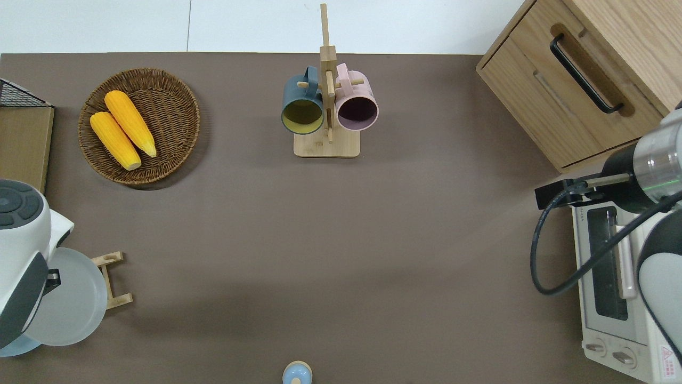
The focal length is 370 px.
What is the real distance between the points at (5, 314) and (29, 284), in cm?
3.5
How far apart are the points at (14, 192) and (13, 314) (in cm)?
12.7
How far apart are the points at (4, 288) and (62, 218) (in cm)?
19.5
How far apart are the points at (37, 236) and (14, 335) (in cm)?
10.3
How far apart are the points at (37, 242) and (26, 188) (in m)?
0.061
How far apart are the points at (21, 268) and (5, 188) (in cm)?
8.6
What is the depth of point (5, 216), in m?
0.374
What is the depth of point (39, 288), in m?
0.403
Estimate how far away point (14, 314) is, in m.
0.375
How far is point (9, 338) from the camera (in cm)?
38.0
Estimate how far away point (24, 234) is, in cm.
38.6
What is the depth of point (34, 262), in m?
0.407
